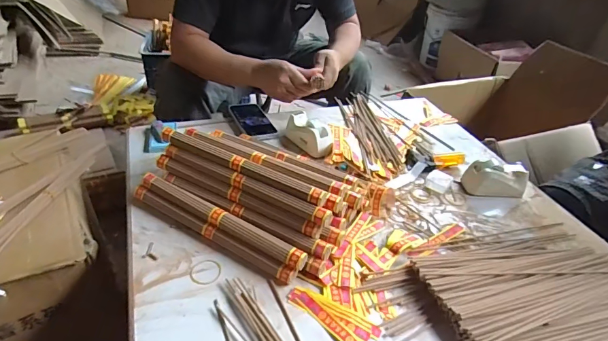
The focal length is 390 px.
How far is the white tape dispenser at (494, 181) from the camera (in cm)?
78.5
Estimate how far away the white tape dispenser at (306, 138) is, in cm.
85.8
